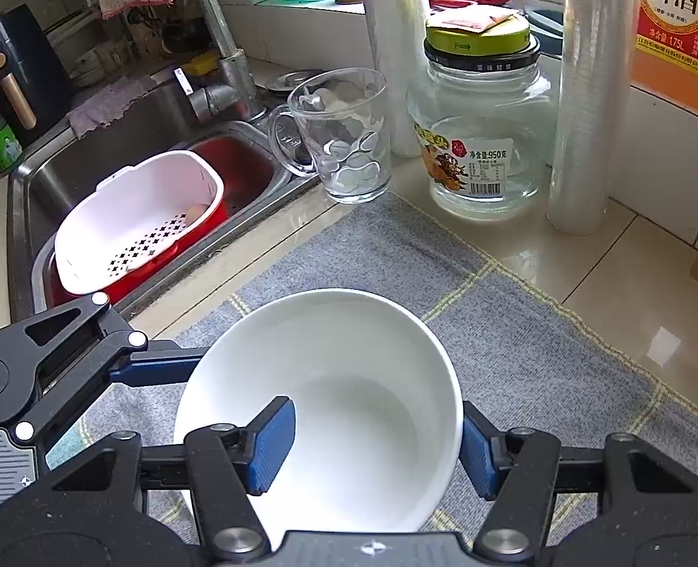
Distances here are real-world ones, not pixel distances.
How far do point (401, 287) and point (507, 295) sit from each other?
74 mm

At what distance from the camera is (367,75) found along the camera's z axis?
361 millimetres

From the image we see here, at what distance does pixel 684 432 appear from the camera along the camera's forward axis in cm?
20.1

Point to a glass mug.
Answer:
[345,136]

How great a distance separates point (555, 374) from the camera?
0.250 meters

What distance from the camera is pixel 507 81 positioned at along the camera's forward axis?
26.8 cm

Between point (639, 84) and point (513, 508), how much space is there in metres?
0.328

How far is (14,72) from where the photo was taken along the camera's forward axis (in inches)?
26.07

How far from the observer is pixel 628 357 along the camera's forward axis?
0.245 meters

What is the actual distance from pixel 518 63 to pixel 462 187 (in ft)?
0.350

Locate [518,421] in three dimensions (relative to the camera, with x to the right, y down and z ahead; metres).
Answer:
(0.094, 0.077, 0.233)

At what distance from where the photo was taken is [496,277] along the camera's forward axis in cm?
30.5

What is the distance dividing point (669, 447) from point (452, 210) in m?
0.243

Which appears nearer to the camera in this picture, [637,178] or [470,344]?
[470,344]

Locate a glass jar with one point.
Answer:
[482,129]

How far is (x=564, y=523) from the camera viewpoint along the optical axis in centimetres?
19.4

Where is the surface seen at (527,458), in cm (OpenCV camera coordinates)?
(3.6, 3.5, 8.2)

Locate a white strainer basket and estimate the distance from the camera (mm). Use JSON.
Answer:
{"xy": [139, 221], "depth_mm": 533}

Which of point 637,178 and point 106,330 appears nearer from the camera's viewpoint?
point 106,330

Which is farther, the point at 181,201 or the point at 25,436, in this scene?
the point at 181,201
